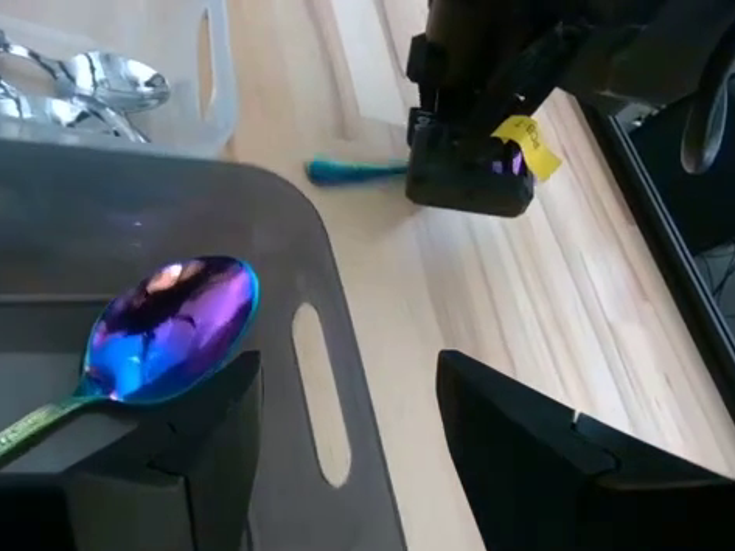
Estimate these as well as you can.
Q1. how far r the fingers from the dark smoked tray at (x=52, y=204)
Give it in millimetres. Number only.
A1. 107

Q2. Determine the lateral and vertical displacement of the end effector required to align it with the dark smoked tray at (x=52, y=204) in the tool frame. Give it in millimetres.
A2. 89 left / 25 up

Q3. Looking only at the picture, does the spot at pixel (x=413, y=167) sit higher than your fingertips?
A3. yes

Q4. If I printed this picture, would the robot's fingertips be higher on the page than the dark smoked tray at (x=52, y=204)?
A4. no

